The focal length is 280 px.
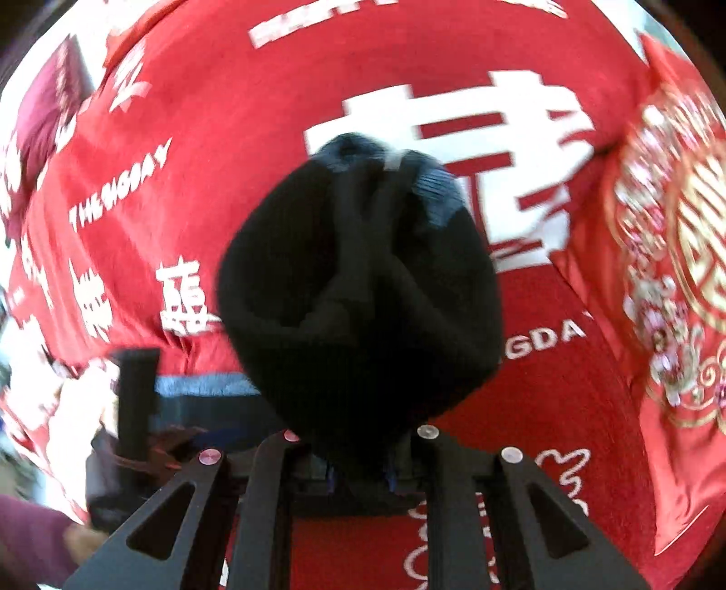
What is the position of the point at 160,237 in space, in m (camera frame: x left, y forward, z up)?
(0.309, 0.350, 0.115)

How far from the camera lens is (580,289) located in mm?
260

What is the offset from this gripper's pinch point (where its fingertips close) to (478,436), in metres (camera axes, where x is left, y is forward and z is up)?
(-0.110, 0.087, -0.078)

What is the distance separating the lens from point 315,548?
188mm

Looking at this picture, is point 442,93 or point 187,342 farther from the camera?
point 187,342

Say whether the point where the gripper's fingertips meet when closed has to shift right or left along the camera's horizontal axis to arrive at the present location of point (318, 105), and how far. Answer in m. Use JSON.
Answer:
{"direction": "left", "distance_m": 0.043}

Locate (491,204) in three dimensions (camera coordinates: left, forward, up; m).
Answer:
(-0.153, 0.274, 0.121)

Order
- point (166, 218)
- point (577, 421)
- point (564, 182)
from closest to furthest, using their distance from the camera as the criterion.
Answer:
1. point (577, 421)
2. point (564, 182)
3. point (166, 218)

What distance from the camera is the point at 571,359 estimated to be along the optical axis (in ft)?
0.732

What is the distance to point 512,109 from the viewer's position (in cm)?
21.1

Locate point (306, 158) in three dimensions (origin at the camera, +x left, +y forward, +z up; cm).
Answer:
(5.5, 27.4, 16.9)

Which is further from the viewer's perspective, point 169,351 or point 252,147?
point 169,351

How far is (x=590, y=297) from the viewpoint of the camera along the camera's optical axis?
245 millimetres

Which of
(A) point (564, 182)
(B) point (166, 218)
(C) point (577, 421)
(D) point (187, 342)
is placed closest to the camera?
(C) point (577, 421)

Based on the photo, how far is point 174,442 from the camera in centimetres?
17.1

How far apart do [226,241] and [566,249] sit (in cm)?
45.6

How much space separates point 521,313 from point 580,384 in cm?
11.0

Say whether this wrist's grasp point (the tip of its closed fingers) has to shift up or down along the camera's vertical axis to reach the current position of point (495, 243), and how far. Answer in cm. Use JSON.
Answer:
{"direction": "up", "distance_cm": 11.4}

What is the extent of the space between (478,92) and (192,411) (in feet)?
1.759

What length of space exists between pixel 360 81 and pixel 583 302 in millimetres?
362

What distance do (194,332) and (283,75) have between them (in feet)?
1.342

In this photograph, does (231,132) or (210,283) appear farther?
(210,283)

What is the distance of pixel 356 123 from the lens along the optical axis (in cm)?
25.1

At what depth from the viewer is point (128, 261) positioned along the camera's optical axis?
37.9 centimetres

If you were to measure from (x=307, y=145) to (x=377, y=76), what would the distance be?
0.373ft

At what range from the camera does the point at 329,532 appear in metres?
0.196

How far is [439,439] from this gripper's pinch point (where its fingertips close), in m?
0.059
